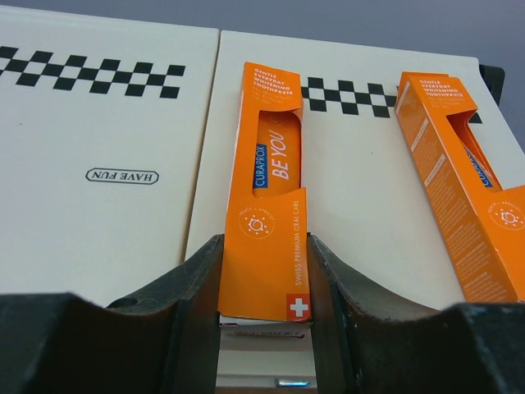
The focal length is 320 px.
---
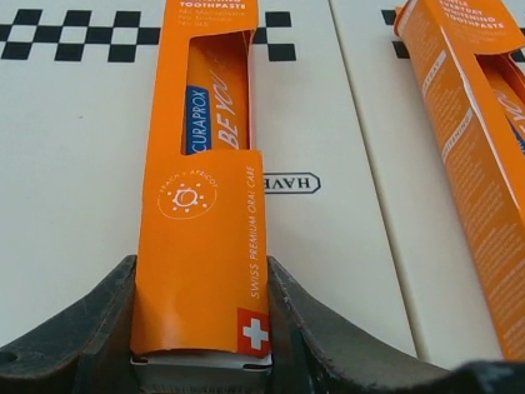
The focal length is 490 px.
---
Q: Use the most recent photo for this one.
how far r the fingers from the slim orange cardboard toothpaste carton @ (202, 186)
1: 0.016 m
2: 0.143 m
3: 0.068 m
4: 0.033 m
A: 4: 0.033 m
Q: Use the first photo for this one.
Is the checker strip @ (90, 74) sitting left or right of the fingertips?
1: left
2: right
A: 1: left
